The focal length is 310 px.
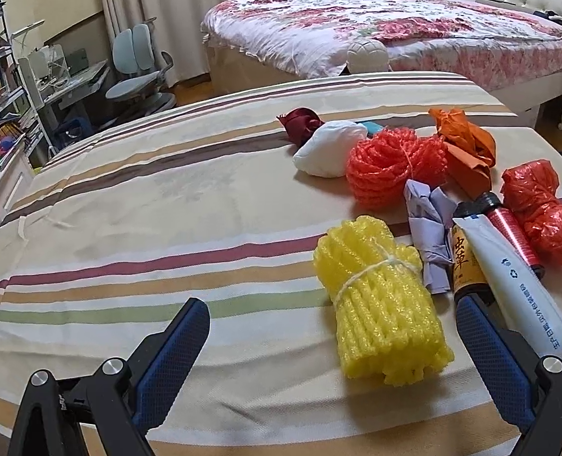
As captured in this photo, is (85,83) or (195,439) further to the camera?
(85,83)

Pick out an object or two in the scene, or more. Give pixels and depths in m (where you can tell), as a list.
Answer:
- striped table [128, 231]: 0.248 m
- yellow foam net [379, 309]

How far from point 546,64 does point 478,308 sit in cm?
156.1

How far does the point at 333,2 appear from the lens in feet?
4.505

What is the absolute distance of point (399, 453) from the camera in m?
0.102

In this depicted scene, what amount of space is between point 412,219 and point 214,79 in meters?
2.282

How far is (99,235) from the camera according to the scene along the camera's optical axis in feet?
0.832

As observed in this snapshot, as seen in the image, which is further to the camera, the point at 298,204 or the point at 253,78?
the point at 253,78

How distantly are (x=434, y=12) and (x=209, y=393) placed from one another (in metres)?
1.376

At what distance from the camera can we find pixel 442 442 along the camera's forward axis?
99mm

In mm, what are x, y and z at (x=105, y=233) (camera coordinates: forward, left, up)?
(254, 166, -7)

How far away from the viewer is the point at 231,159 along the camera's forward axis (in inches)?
11.56

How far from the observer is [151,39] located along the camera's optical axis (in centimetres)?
197.5

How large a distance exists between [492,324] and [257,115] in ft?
1.131

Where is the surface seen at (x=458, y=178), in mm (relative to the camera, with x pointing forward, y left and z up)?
(198, -130, 36)

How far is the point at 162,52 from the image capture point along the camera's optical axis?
1.979 metres

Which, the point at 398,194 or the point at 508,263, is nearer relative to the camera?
the point at 508,263

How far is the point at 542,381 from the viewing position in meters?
0.050
